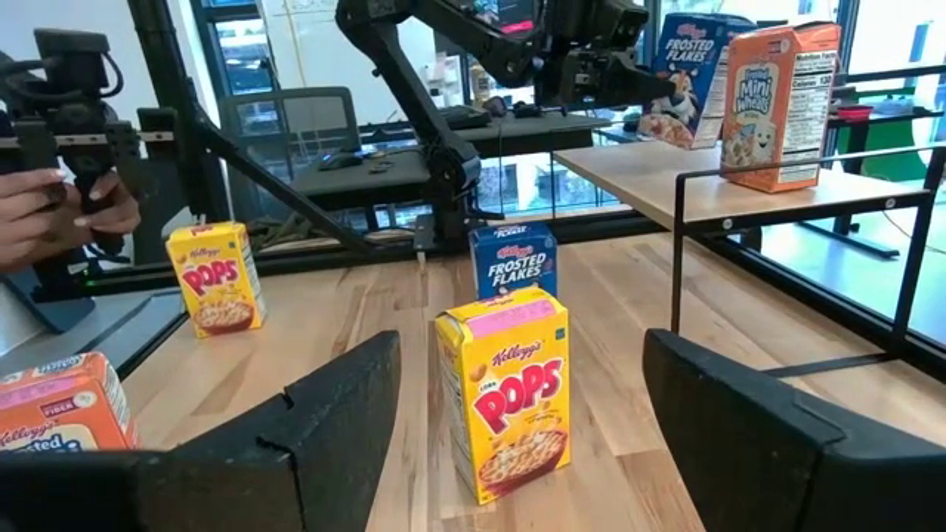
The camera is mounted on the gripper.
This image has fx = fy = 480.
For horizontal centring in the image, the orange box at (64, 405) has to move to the right.
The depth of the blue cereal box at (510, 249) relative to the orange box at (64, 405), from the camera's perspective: farther.
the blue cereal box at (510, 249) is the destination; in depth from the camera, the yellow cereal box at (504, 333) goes farther
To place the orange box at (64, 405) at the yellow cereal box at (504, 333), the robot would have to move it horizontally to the right in the image.
